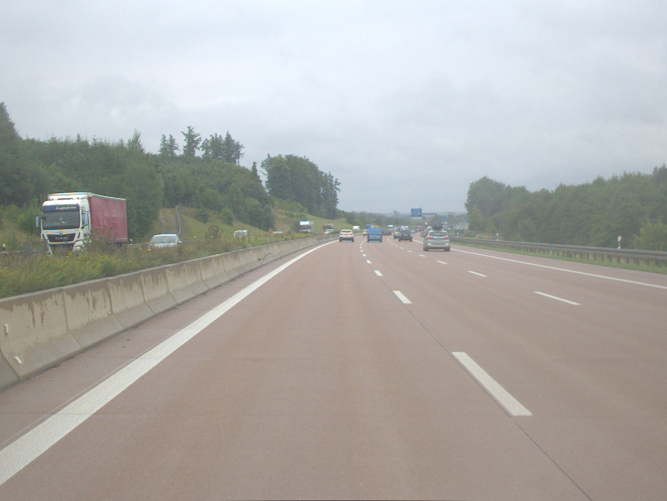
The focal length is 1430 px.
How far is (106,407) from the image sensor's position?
1206 cm

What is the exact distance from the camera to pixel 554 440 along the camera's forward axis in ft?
33.5

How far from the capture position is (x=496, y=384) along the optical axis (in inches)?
551

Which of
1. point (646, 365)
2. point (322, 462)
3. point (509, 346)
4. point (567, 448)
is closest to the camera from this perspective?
point (322, 462)

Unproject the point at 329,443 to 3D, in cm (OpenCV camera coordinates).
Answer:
(-3, 136, 1013)

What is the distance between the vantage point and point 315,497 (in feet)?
27.0

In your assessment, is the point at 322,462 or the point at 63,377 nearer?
the point at 322,462

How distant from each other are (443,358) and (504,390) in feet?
10.7

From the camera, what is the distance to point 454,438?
1048 cm

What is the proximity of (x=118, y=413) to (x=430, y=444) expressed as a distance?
9.63 feet

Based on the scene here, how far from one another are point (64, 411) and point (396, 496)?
4503 mm

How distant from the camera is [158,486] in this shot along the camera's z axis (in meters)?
8.50

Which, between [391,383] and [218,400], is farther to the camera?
[391,383]

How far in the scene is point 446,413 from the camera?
11695 mm

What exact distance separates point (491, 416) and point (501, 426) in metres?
0.56

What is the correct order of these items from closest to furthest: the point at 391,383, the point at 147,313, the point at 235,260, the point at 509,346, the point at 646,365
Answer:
the point at 391,383
the point at 646,365
the point at 509,346
the point at 147,313
the point at 235,260

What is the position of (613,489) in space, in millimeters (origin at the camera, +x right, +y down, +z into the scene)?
(1667, 1409, 8511)

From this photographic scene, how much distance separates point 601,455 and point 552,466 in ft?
1.63

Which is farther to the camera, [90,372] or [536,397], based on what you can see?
[90,372]

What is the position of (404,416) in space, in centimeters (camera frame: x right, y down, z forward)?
(58, 135, 1172)

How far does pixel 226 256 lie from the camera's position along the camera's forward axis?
127 feet

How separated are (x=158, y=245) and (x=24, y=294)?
13517 mm

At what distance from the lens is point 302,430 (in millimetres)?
10825
